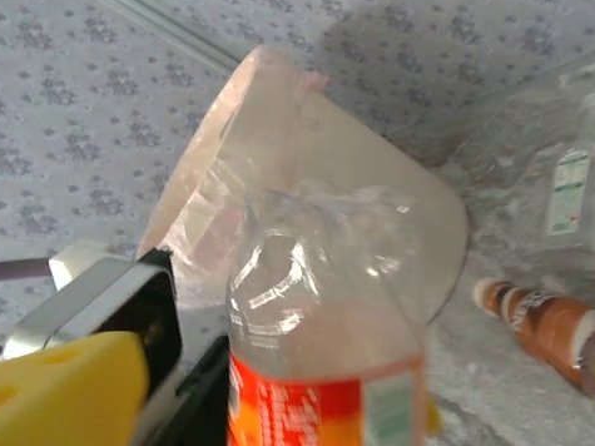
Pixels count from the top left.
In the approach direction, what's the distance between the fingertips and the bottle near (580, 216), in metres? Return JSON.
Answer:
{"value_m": 0.251}
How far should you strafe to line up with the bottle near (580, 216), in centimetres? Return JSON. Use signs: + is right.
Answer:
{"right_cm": 16.4}
